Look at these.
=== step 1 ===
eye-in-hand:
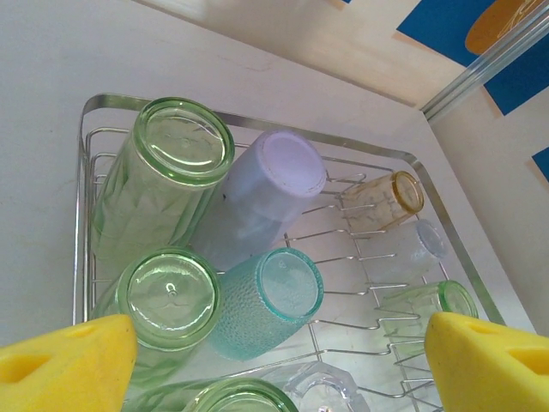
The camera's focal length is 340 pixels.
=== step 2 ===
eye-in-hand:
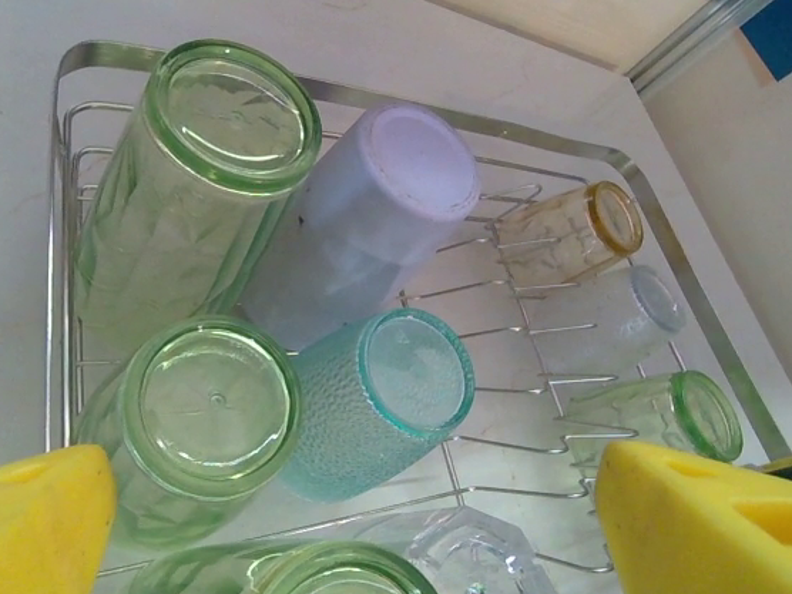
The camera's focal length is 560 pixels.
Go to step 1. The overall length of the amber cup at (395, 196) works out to 11.2 centimeters.
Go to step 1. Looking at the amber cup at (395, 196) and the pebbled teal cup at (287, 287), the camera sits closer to the pebbled teal cup.
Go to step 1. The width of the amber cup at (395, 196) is 6.5 centimeters.
